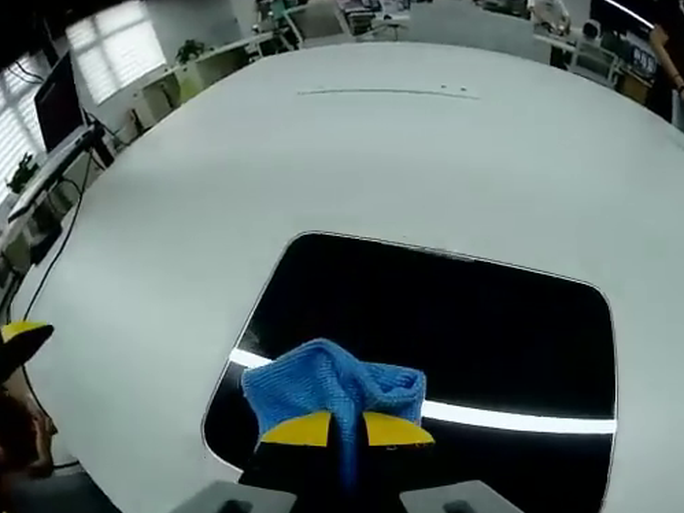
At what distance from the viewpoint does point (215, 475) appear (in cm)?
11.4

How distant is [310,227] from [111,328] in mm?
201

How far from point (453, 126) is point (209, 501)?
0.391 metres

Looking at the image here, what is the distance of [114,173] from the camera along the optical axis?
45.7 centimetres

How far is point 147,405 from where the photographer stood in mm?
144

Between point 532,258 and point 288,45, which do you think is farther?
point 288,45

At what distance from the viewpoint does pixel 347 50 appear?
783mm

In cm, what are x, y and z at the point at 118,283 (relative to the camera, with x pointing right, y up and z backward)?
(-22.5, -2.1, -22.6)

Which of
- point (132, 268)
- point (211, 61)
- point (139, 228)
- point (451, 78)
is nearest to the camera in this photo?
point (132, 268)

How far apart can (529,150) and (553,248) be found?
0.537ft

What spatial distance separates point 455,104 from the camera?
1.206ft

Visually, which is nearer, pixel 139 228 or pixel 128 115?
pixel 139 228

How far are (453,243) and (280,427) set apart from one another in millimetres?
164

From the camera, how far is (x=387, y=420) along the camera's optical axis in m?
0.094

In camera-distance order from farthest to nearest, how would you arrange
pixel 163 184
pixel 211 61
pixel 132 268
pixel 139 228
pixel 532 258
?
pixel 211 61
pixel 163 184
pixel 139 228
pixel 132 268
pixel 532 258

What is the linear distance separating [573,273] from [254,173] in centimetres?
31.6

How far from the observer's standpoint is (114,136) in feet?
9.753

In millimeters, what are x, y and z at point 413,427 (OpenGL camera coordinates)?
(26, -60, -88)

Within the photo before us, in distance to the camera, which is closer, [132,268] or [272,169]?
[132,268]

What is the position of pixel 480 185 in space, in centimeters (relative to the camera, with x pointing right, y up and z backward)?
(12.5, 6.6, -23.5)

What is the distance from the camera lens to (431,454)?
0.070m

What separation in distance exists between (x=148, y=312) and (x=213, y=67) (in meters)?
3.871

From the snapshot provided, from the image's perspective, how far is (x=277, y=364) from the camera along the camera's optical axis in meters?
0.121
